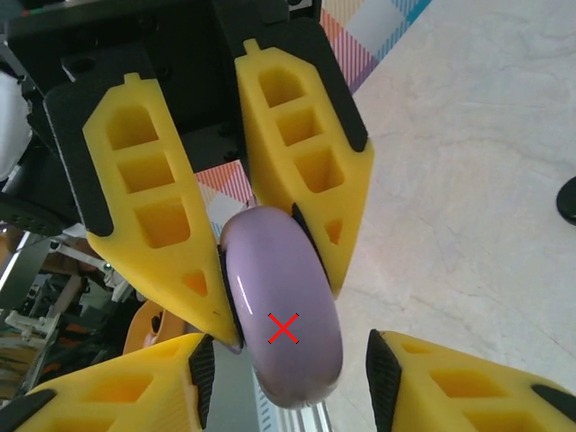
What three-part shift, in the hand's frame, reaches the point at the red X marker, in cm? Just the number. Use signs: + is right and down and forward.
[-0.2, -2.4, -1.7]
